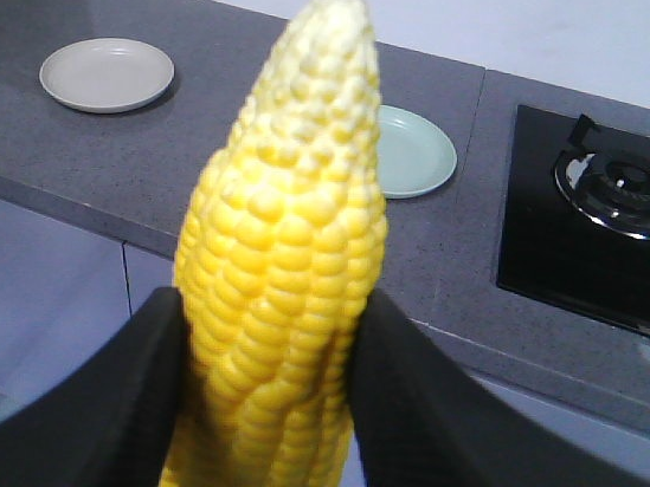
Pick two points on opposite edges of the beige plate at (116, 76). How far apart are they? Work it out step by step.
Real size ≈ 19.7 cm
Endpoints: (39, 76), (173, 76)
Size in the image = 173 − 39 = 134 px
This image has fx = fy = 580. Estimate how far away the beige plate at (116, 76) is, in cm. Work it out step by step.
Depth = focal length × real size ÷ size in the image = 580 × 19.7 ÷ 134 = 85.3 cm
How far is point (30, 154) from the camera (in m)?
0.779
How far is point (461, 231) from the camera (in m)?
0.720
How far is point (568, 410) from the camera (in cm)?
62.0
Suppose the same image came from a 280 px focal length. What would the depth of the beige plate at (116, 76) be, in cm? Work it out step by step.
Depth = focal length × real size ÷ size in the image = 280 × 19.7 ÷ 134 = 41.2 cm
